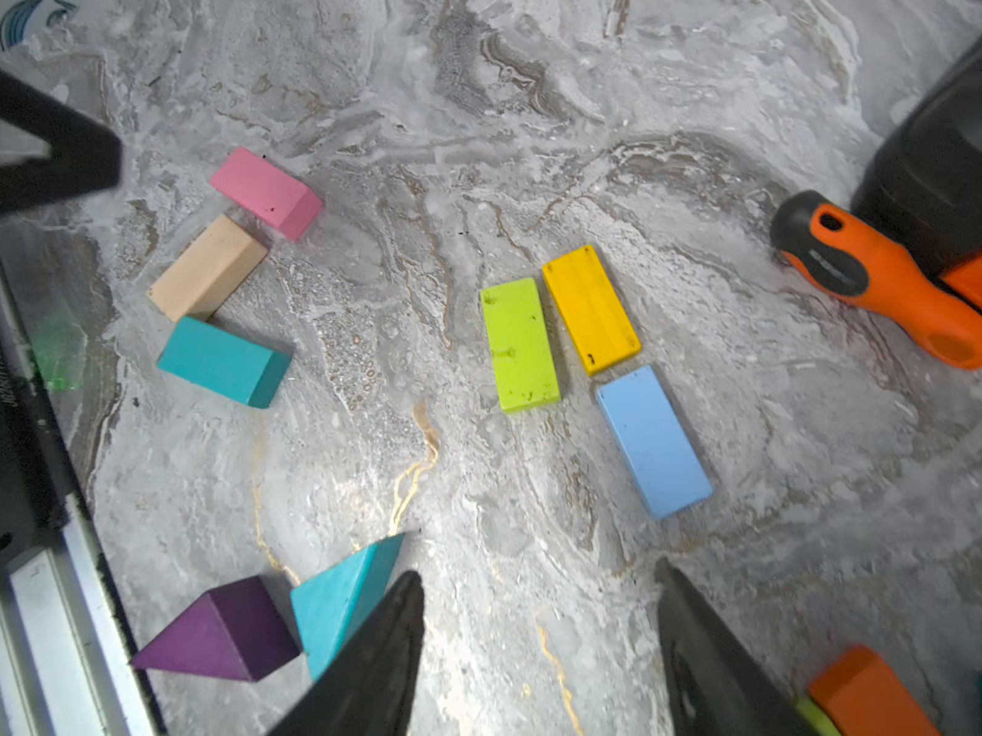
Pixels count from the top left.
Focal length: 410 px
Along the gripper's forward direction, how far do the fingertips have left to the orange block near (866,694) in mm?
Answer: 26 mm
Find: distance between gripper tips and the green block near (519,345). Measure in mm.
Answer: 124 mm
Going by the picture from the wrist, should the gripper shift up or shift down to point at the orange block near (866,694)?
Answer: Down
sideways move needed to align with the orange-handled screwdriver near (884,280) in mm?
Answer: Right: 154 mm
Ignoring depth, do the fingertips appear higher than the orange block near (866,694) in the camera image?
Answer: Yes
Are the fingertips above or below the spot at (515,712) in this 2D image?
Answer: Above
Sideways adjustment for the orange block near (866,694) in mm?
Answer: Right: 124 mm
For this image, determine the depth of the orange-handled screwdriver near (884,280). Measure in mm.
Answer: 187 mm
